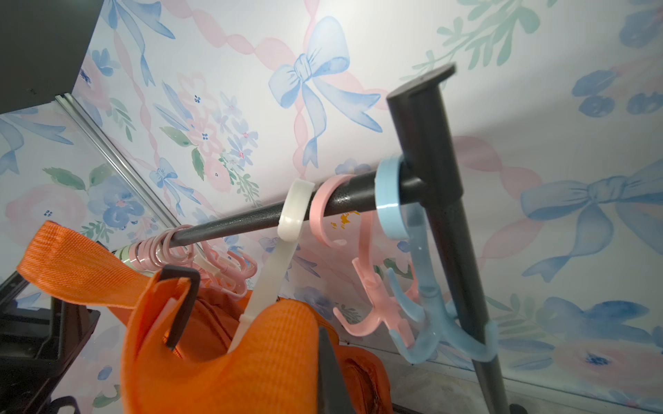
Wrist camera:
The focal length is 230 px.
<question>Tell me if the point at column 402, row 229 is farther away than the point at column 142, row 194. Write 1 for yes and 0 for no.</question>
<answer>0</answer>
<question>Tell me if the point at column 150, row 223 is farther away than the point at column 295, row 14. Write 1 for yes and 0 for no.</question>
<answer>1</answer>
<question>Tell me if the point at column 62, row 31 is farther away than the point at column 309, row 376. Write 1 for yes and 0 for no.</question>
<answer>1</answer>
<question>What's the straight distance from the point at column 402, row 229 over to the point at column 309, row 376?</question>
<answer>roughly 7.1 cm</answer>
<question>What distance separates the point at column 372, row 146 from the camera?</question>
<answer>roughly 35.7 cm</answer>
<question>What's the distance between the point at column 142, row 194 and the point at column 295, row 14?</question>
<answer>roughly 70.2 cm</answer>
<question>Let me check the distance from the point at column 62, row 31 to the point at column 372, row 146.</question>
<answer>roughly 63.4 cm</answer>
